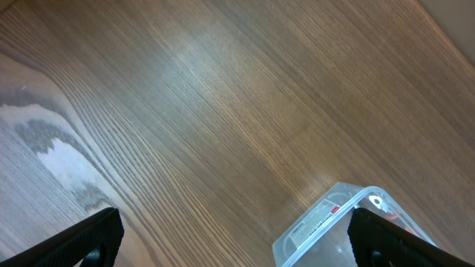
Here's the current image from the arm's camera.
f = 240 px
**In the wrist camera image, what side-to-side and up-down translation aligns the tool tip with the container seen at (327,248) in cm? Count right and down as positive.**
[15, 28]

**Ignoring left-right and up-down, how far ahead of the fingers along the tool axis is the container in cm?**
21

